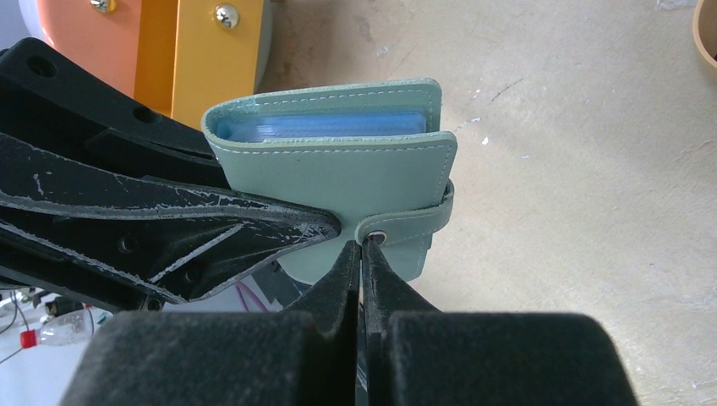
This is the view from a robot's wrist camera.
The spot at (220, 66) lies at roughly 0.349 m from the camera.
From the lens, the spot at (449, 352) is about 0.032 m away.
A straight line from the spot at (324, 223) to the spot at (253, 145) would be 0.042 m long.
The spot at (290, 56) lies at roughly 0.492 m from the camera.
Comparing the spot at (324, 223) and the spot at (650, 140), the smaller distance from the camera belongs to the spot at (324, 223).
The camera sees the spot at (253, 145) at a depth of 0.106 m.
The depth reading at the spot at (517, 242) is 0.310 m.
